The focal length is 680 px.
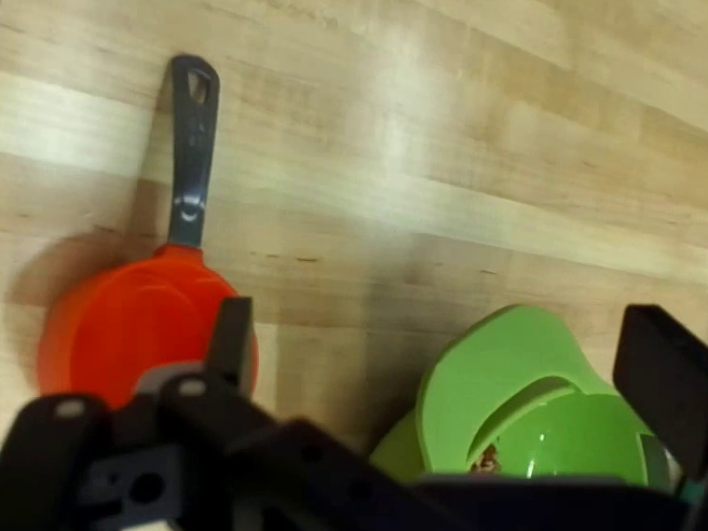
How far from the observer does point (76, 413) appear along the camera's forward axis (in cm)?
10.3

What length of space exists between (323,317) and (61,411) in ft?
0.72

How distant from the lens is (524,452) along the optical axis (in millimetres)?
392

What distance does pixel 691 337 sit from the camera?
0.14 m

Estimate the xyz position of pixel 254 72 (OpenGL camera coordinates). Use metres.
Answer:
(-0.041, 0.079, -0.276)

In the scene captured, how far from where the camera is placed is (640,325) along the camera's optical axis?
6.13 inches

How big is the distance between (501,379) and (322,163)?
11.9 centimetres

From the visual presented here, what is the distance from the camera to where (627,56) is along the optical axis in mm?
419

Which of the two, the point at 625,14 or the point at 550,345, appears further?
the point at 625,14

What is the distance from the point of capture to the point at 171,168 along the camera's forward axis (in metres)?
0.26

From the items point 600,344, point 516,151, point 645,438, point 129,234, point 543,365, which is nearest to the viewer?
point 129,234

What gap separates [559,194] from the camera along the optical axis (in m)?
0.40

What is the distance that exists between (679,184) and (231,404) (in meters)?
0.44

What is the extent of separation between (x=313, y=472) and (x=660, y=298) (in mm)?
453

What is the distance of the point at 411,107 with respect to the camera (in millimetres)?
328

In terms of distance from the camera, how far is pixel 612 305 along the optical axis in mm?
454

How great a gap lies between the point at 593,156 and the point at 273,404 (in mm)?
245

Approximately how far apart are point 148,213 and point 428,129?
146 mm

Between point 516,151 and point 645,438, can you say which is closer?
point 645,438

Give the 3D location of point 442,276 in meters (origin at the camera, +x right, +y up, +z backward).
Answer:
(0.045, -0.005, -0.359)

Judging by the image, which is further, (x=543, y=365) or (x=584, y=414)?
(x=584, y=414)

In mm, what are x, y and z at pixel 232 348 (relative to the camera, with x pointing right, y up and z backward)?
(-23, -16, -130)

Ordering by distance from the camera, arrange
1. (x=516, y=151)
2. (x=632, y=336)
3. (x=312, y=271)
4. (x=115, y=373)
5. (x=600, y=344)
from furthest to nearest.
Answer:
1. (x=600, y=344)
2. (x=516, y=151)
3. (x=312, y=271)
4. (x=115, y=373)
5. (x=632, y=336)
